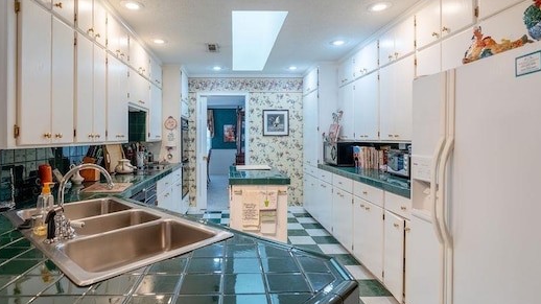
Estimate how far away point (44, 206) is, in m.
1.327
